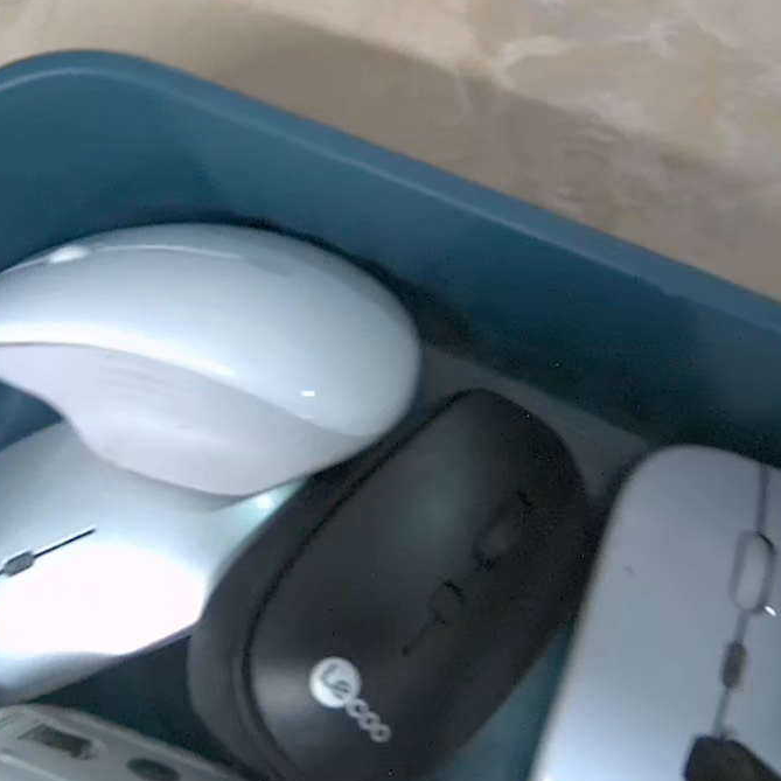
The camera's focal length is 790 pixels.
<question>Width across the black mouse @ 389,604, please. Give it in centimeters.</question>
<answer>6.0 cm</answer>
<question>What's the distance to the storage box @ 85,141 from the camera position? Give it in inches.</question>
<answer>7.5 in</answer>
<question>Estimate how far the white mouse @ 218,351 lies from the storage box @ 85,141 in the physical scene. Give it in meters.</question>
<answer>0.062 m</answer>
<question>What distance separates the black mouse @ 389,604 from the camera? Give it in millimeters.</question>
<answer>164 mm</answer>
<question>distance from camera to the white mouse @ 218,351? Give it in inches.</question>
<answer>6.6 in</answer>
